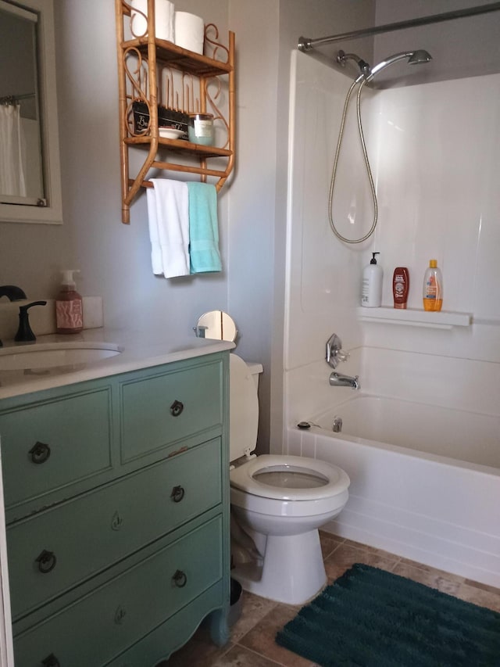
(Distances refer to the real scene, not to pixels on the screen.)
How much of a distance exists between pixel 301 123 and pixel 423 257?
102 centimetres

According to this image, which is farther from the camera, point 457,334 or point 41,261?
point 457,334

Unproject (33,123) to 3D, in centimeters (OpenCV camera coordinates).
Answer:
(-64, -62, 171)

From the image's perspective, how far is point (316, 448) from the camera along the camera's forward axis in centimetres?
250

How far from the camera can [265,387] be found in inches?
95.0

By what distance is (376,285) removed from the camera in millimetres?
3039

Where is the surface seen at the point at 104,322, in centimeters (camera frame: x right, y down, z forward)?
(-51, -4, 200)

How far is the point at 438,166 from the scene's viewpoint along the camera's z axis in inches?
114

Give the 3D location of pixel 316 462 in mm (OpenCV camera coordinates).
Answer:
(256, 495, 2213)

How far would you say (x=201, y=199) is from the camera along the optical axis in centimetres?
219

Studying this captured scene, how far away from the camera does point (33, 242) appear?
175 cm

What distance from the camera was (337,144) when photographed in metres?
2.70

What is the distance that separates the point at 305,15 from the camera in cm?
241

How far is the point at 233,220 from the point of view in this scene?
247 centimetres

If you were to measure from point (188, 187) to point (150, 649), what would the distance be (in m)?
1.51

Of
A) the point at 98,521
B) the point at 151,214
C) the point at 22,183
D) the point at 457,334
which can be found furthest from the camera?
the point at 457,334

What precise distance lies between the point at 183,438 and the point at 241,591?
2.56 ft

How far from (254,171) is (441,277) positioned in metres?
1.17

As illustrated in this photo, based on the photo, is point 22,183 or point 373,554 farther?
point 373,554

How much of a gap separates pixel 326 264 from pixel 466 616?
1.54m

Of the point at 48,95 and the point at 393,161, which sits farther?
the point at 393,161

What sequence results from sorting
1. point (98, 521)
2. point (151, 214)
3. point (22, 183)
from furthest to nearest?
point (151, 214) → point (22, 183) → point (98, 521)

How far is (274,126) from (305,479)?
1.40 meters
